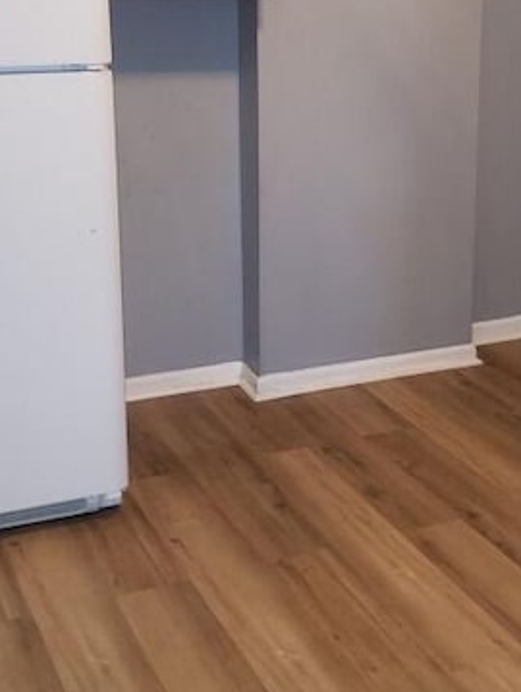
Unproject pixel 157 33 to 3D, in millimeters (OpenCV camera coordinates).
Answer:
(-302, -914, 3610)

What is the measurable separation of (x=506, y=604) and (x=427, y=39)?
1.84 m

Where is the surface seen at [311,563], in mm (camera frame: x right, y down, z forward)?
(121, 500, 2916)

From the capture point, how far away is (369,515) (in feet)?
10.3

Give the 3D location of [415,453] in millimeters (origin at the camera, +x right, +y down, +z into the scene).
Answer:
(437, 301, 3499)

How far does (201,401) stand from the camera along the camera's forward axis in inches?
154

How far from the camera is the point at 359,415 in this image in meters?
3.77

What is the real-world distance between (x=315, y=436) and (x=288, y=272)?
0.53 meters

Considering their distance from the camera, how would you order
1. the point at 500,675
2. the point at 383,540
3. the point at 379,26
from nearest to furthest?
1. the point at 500,675
2. the point at 383,540
3. the point at 379,26

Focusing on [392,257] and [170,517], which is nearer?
[170,517]

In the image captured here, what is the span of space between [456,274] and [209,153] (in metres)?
0.92

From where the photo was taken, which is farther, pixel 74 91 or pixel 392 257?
pixel 392 257

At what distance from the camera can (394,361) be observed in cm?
406

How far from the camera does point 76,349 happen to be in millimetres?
2987

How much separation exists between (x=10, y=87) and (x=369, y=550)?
1.34 m

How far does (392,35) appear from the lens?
3.73 metres

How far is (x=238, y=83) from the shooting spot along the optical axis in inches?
148

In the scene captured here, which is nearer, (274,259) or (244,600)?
(244,600)

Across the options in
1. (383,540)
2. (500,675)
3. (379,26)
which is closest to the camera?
(500,675)

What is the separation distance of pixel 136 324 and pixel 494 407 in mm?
1133

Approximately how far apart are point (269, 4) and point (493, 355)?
147 cm

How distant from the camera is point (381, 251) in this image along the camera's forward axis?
3.93 meters

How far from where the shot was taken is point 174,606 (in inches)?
108
